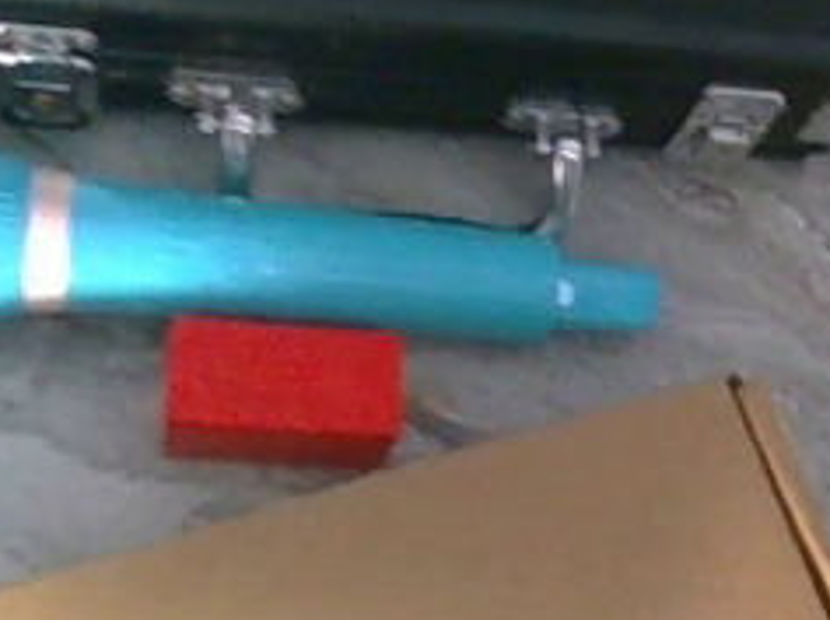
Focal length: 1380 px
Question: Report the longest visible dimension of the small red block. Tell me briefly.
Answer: Approximately 0.060 metres.

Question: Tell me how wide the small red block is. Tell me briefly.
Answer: Probably around 0.037 metres.

